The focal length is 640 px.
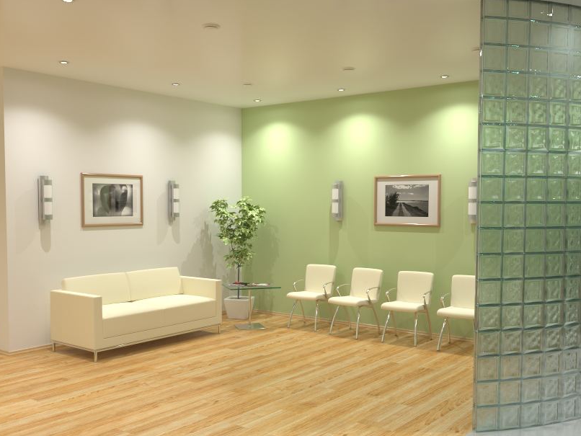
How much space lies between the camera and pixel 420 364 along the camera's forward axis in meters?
7.10

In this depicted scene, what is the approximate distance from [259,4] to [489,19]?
1765 millimetres

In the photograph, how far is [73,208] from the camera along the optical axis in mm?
8073

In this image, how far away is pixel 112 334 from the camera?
23.9 feet

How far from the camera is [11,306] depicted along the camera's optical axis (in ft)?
24.3

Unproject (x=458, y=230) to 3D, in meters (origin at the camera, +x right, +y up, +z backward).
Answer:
(2.19, -0.16, -8.35)

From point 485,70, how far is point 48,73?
5239 millimetres

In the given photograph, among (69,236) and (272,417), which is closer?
(272,417)

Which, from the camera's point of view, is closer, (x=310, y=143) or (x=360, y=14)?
(x=360, y=14)

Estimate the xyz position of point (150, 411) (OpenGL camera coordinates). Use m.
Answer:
(-1.21, -1.67, -5.44)

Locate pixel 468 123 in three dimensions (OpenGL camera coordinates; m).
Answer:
(2.28, 1.20, -8.25)

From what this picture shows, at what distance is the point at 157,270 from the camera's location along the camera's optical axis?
8.76 meters

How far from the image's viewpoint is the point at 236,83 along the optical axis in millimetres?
8368

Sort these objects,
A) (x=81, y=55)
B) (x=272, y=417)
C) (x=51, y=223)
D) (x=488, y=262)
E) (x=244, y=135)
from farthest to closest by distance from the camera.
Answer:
(x=244, y=135) → (x=51, y=223) → (x=81, y=55) → (x=272, y=417) → (x=488, y=262)

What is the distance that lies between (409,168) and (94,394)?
5059mm

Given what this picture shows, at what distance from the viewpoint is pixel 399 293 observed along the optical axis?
859 centimetres

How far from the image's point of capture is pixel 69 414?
5.35 m

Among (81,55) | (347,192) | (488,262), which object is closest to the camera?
(488,262)

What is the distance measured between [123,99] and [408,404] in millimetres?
5551

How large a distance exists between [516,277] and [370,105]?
4.62 meters

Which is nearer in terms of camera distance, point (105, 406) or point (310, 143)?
point (105, 406)

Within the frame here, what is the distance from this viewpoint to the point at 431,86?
856 cm

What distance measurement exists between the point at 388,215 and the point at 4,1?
560cm
